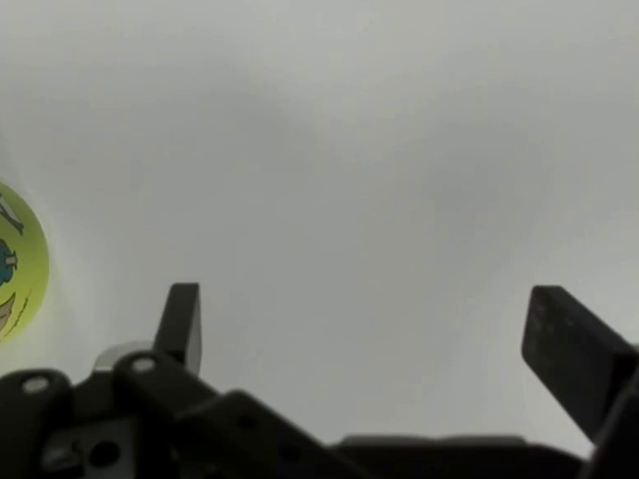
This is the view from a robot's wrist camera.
Query: Need depth of the surface at (562, 338) from the camera. Report lengths in cm. Number only.
Result: 14.9
Query: For the log: distance between the surface at (314, 273) and the surface at (275, 79) (cm)? Number only.
Result: 8.7
Query: Is the camera more than 13 cm away from the surface at (314, 273)? Answer yes or no.
Result: yes
Query: Tell me the distance from the camera to the surface at (107, 72). Report lengths in cm. Number only.
Result: 26.5
